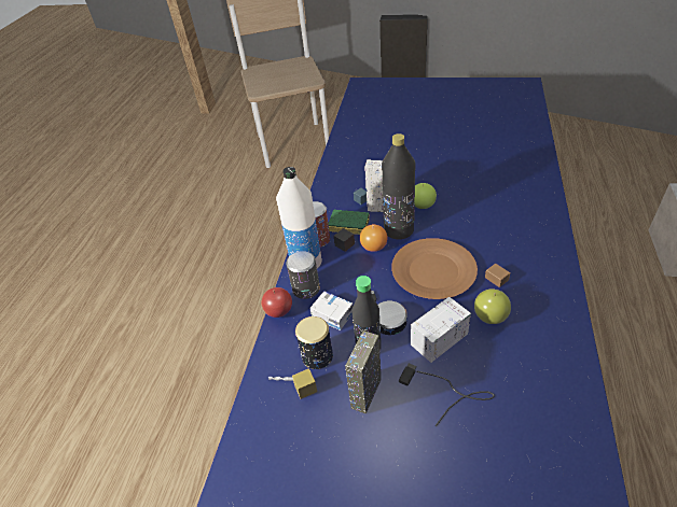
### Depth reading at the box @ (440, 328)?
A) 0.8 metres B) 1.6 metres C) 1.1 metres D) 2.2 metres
C

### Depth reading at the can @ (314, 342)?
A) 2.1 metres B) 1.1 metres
B

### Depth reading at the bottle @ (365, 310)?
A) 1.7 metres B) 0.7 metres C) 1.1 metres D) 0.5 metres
C

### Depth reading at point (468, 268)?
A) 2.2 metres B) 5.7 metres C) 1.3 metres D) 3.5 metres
C

